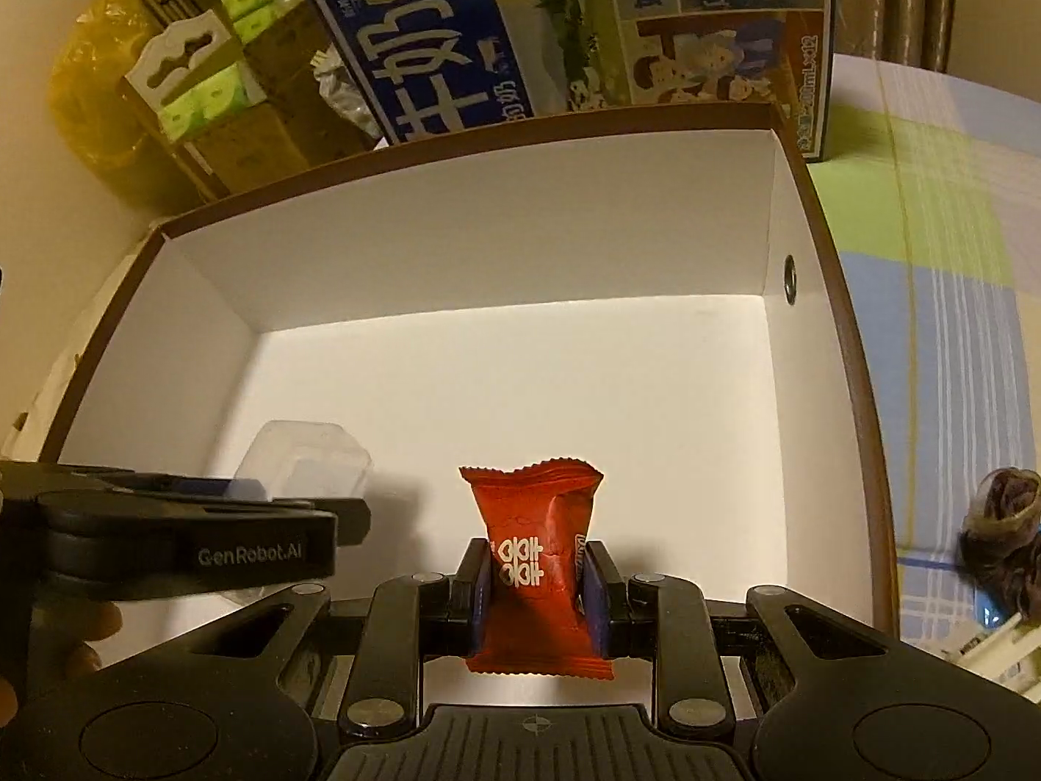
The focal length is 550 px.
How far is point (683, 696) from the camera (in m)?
0.061
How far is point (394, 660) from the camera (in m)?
0.069
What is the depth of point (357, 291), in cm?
30.7
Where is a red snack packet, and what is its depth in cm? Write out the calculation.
Location: (535, 509)
Edge pixels: (533, 465), (539, 673)
Apparent size = √((539 - 533)² + (673 - 465)²) = 208 px
True size ≈ 5.3 cm
Depth = focal length · true size / apparent size = 550 · 5.3 / 208 = 14.0 cm
